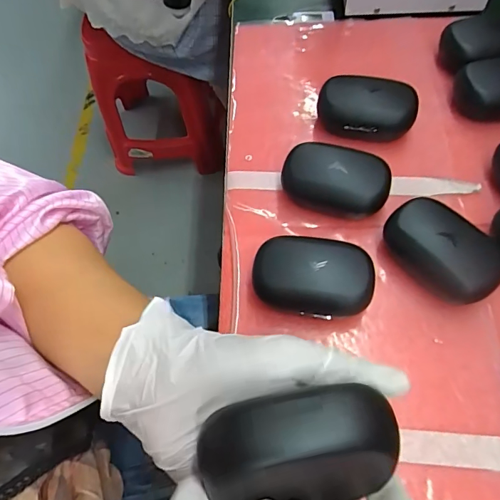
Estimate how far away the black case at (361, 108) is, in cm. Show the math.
Opposite edges: (317, 101), (417, 114)
Actual span ≈ 9.1 cm
Span in pixels = √((417 - 317)² + (114 - 101)²) = 101 px
Focal length ≈ 410 px
Distance from the camera = focal length × actual span / span in pixels = 410 × 9.1 / 101 = 36.9 cm
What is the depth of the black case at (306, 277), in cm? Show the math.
Opposite edges: (252, 267), (374, 288)
Actual span ≈ 9.1 cm
Span in pixels = √((374 - 252)² + (288 - 267)²) = 124 px
Distance from the camera = focal length × actual span / span in pixels = 410 × 9.1 / 124 = 30.1 cm
